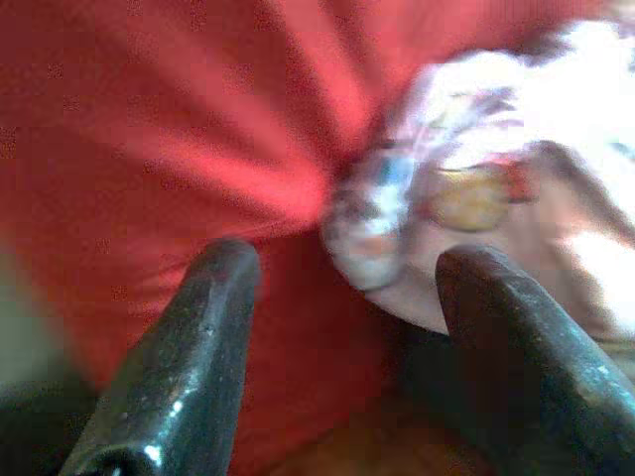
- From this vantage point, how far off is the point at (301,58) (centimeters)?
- 20.6 centimeters.
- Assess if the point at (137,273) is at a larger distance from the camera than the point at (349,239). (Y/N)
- N.
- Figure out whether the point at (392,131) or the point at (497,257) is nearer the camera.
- The point at (497,257).
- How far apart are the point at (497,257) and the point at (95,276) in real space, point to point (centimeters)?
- 21.7 centimeters.
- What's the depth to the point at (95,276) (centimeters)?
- 22.6 centimeters.
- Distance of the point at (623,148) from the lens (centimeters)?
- 31.3 centimeters.
